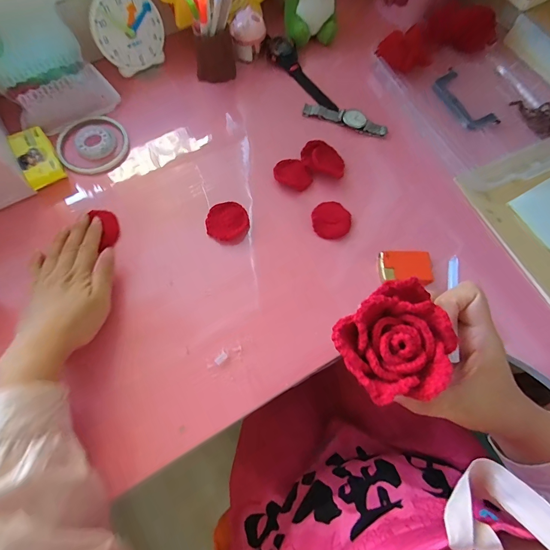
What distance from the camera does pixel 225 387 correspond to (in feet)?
2.842

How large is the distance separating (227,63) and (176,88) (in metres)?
0.126

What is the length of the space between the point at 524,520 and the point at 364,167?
0.785m

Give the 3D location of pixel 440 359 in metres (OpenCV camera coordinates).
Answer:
(0.105, 0.054, 0.212)

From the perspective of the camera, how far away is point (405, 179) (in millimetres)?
806

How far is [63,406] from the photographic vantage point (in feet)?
0.948

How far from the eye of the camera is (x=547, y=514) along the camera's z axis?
19.5cm

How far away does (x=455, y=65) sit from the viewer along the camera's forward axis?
0.514m

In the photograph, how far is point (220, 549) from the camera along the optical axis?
546mm

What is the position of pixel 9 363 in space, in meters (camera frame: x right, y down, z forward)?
(-0.219, 0.073, 0.278)

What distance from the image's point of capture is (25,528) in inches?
8.85

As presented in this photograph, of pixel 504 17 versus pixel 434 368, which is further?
pixel 504 17

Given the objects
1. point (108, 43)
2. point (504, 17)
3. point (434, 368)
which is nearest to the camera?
point (434, 368)

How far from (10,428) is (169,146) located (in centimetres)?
45.0

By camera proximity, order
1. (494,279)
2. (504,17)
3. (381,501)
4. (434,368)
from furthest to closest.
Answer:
(494,279) → (504,17) → (381,501) → (434,368)

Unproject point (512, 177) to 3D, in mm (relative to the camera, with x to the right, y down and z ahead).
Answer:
(304, -125, 428)

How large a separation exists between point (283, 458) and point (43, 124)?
0.567 metres

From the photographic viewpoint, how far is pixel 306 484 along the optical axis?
435 mm

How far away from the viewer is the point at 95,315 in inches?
13.34

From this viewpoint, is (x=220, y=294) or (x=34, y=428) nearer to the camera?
(x=34, y=428)

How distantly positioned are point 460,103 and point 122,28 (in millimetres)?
470

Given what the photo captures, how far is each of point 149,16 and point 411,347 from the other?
51.6cm

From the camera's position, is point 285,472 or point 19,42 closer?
point 19,42
